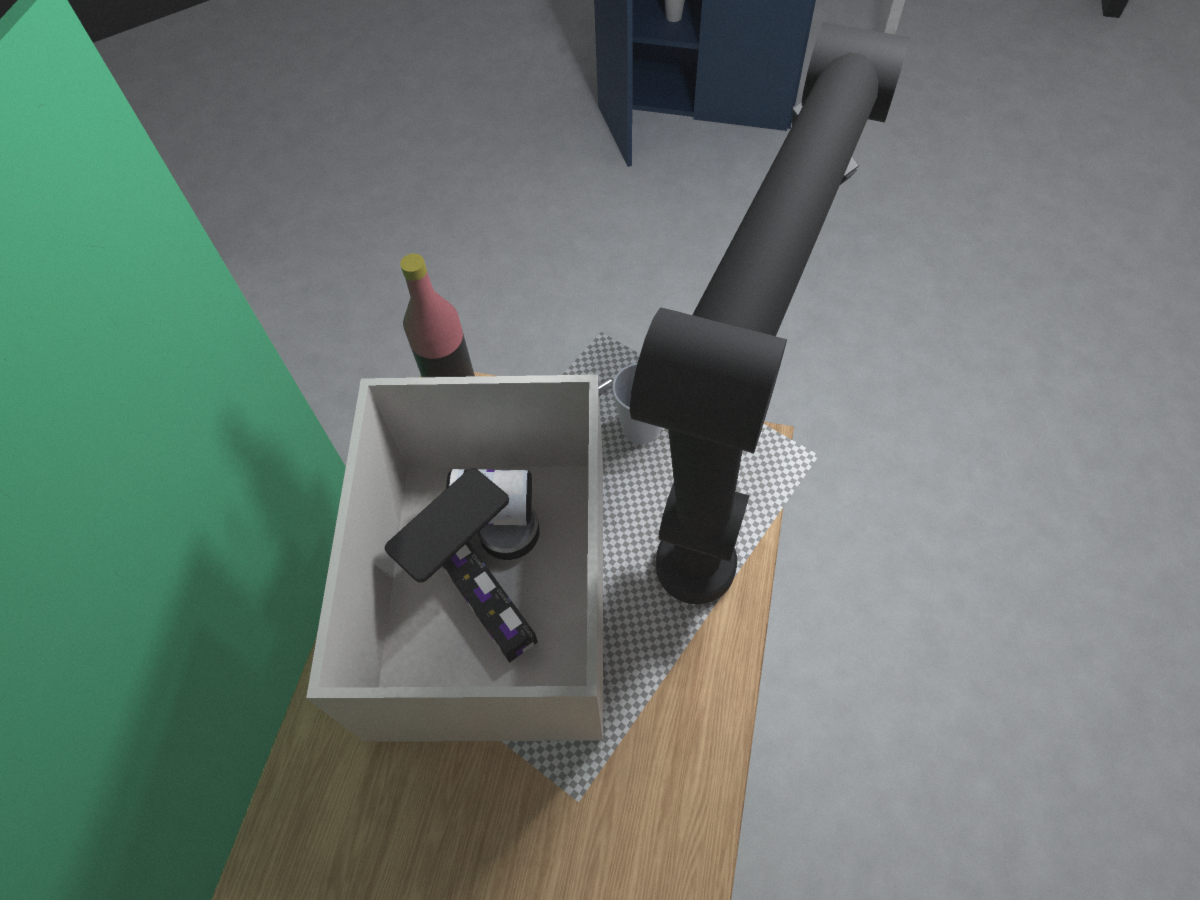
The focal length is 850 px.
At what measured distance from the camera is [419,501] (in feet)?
4.051

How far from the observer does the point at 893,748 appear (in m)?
1.708

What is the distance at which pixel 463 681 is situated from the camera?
43.40 inches

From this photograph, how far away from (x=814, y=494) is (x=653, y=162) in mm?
1173

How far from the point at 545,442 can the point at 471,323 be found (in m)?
1.162

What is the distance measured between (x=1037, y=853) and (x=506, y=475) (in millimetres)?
1285

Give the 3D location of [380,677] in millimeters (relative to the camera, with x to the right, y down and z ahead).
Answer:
(-285, 295, 1108)

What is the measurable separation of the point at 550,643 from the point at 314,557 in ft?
2.638

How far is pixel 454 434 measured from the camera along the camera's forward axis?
1.179 metres

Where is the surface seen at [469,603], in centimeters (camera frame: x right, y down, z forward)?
(-17.2, 20.2, 112.7)

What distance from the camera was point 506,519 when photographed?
1126 mm

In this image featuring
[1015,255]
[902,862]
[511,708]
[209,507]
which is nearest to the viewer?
[511,708]

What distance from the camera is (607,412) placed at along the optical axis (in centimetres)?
130.5

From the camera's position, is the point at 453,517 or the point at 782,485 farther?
the point at 782,485

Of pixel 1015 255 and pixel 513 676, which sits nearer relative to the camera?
pixel 513 676

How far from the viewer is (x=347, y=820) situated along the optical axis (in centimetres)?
102.6

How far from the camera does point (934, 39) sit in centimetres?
281.4
